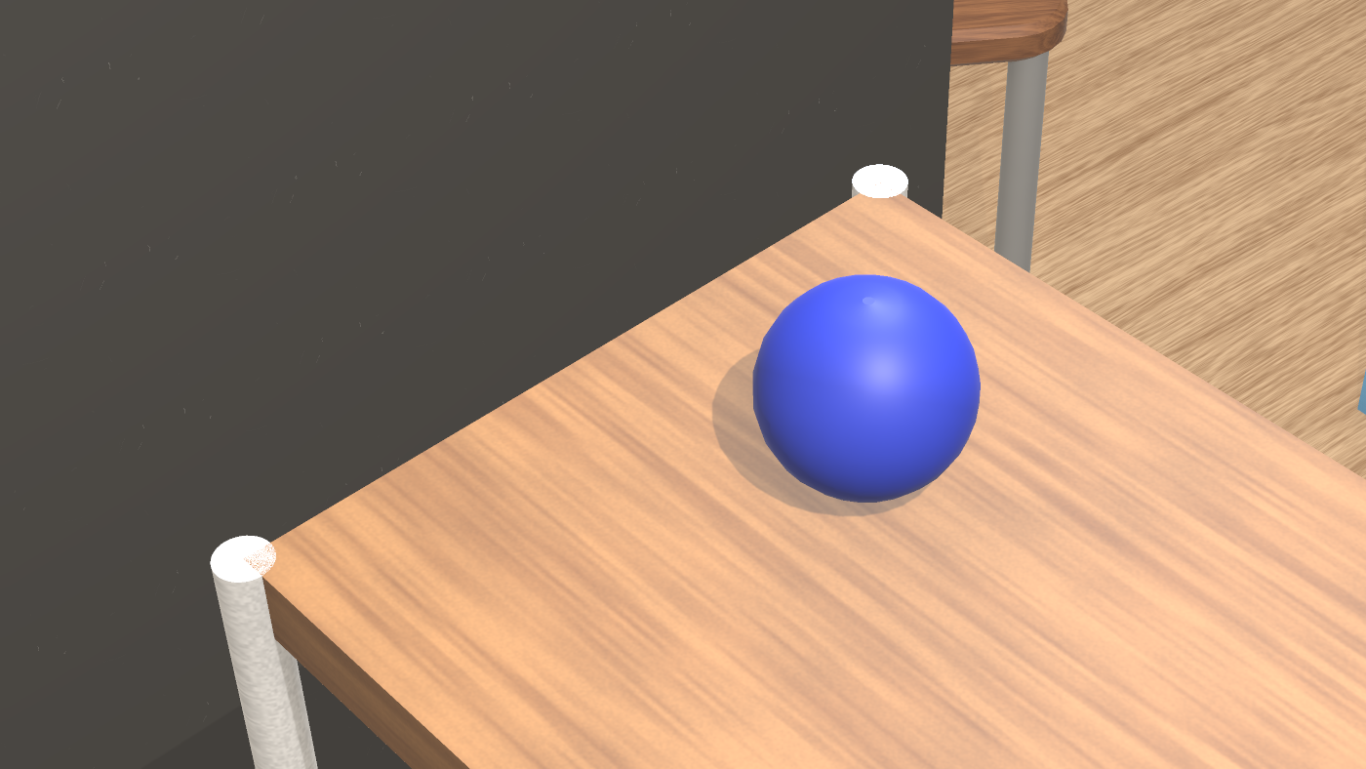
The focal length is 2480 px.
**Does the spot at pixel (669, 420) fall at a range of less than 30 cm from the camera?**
no

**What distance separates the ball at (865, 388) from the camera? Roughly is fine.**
41 cm

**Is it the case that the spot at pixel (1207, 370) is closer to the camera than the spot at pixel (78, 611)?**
no

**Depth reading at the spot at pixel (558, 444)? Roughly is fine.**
45 cm

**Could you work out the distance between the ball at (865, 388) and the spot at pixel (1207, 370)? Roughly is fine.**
176 cm

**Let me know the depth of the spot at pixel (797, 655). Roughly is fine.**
41 cm

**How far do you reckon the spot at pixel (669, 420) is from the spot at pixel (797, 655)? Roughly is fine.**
6 cm

